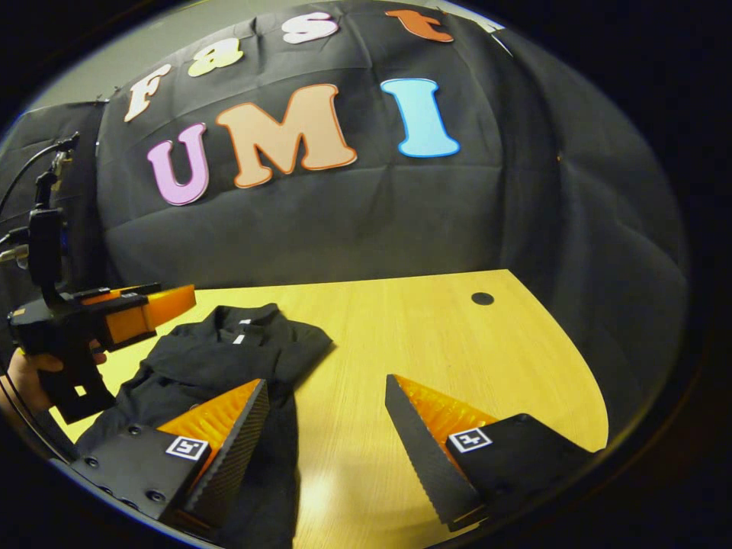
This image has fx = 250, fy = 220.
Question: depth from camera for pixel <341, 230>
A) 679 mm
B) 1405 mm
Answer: A

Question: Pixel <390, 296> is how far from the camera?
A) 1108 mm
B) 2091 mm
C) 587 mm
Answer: C

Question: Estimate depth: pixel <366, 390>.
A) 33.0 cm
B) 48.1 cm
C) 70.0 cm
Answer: A

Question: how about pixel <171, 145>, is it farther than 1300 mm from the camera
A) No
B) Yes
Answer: A

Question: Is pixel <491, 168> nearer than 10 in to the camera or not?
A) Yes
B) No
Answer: B

